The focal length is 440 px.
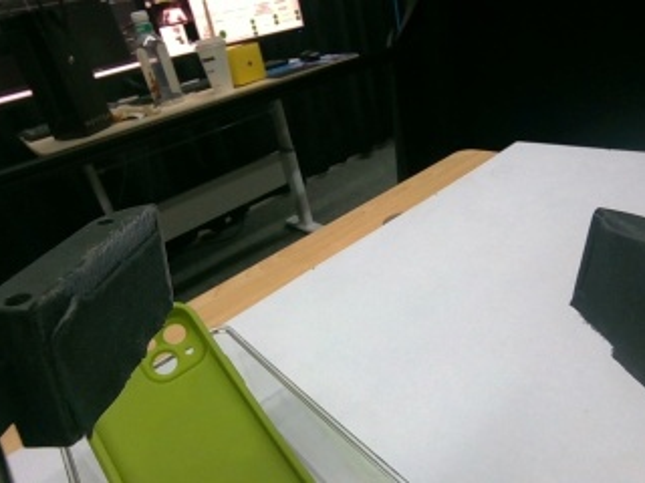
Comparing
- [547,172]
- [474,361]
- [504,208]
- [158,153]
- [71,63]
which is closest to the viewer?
[474,361]

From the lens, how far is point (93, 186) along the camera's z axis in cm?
141.0

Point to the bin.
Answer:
(317,417)

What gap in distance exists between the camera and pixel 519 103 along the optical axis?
1.182 m

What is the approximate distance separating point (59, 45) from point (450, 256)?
3.357ft

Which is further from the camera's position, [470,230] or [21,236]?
[21,236]

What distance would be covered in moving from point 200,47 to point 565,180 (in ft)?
3.496

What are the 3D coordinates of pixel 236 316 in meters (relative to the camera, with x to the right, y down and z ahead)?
(-0.078, 0.069, 0.405)

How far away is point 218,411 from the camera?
23.6 cm

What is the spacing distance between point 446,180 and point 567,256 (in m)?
0.268

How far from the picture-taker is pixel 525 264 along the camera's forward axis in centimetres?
37.9

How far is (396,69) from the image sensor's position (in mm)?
1402

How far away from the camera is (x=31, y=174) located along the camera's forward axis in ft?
2.911

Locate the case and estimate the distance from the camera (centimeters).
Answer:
(186, 413), 23.4 centimeters

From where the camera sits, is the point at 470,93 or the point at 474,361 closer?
the point at 474,361

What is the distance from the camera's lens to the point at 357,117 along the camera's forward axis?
8.503 feet

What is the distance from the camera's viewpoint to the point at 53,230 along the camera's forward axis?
57.58 inches

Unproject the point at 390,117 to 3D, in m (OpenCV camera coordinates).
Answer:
(0.427, -0.779, 2.734)

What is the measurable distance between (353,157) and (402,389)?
2.450 meters
